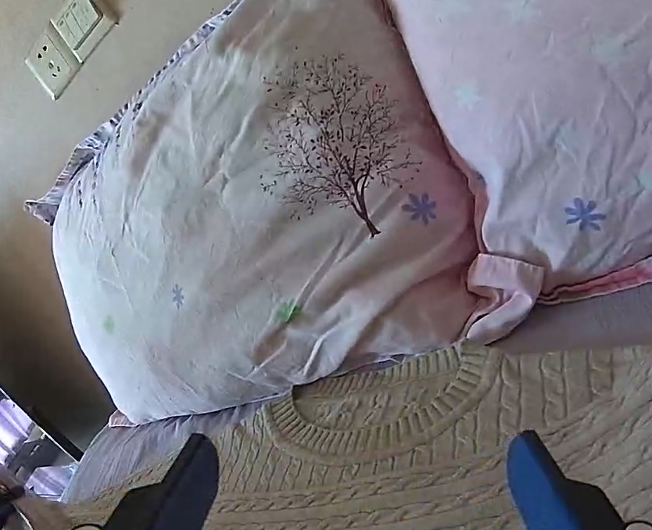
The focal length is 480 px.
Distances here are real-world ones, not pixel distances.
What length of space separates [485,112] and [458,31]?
0.06 meters

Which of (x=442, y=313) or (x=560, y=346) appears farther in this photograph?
(x=442, y=313)

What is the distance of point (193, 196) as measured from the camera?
0.40 m

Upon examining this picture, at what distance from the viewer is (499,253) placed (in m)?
0.32

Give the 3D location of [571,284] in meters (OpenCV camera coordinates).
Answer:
(0.172, 0.010, 0.307)

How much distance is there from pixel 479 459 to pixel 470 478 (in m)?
0.01

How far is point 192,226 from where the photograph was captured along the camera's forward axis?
40.3 centimetres

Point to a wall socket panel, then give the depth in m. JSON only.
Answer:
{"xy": [69, 37], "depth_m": 0.502}

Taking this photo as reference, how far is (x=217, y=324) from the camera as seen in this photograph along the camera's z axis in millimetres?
416

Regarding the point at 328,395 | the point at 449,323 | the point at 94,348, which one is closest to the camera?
the point at 449,323

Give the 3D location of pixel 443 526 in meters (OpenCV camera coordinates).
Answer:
(0.062, 0.140, 0.225)

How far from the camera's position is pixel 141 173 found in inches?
16.51

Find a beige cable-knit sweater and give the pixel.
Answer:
(367, 513)

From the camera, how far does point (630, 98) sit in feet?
0.70

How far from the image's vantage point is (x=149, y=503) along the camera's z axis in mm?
82

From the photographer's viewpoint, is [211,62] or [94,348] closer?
[211,62]

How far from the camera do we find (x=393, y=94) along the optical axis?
13.47 inches

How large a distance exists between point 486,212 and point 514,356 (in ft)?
0.35

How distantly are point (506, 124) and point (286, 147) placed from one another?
16.3cm
